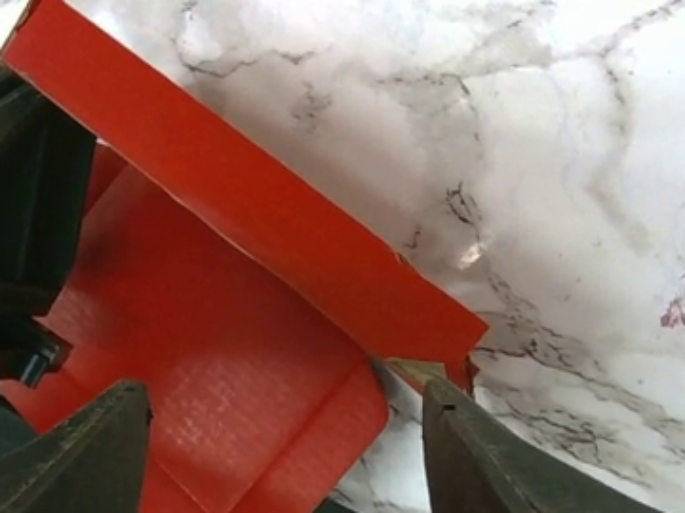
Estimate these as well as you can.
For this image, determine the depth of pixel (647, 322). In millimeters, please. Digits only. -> 215
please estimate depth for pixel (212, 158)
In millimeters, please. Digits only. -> 186
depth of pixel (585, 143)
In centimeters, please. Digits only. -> 21.5
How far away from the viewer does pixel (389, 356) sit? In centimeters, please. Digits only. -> 17.1
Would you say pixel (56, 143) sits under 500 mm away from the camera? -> yes
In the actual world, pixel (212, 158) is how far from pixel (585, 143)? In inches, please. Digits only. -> 4.1
